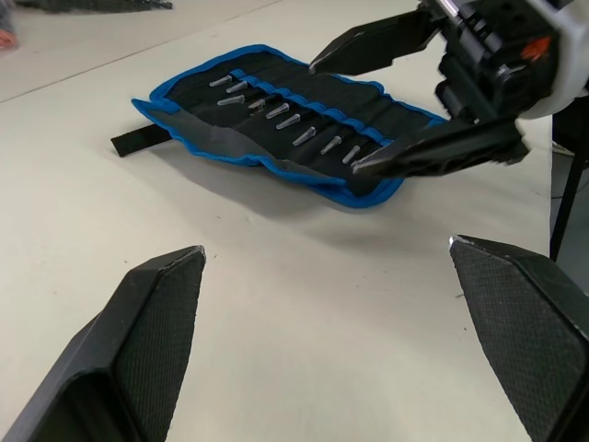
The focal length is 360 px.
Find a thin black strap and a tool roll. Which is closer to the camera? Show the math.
Thin black strap: pixel (145, 137), depth ~ 25.7 cm
Tool roll: pixel (250, 108), depth ~ 29.5 cm
Depths: 25.7 < 29.5
Answer: thin black strap
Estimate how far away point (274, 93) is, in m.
0.32
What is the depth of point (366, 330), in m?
0.18
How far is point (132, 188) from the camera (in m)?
0.23
